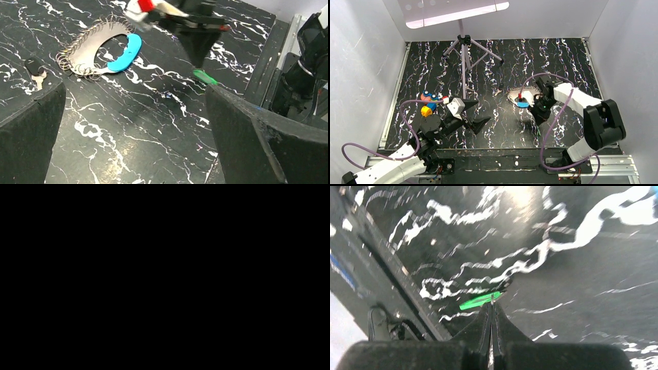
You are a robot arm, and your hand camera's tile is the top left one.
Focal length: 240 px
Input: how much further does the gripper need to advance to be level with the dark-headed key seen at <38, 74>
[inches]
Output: Around 6.7 inches forward.
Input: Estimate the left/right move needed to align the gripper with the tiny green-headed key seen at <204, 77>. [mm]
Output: 130 millimetres to the right to line up with the tiny green-headed key seen at <204, 77>.
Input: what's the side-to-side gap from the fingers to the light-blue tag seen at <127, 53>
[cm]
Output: I'd say 2.0 centimetres to the left.
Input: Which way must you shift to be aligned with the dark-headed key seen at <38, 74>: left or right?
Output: My answer: left.
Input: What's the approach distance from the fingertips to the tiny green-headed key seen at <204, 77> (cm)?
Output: Still 19.3 centimetres.
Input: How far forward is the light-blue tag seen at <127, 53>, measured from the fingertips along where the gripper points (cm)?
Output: Something like 23.7 centimetres.
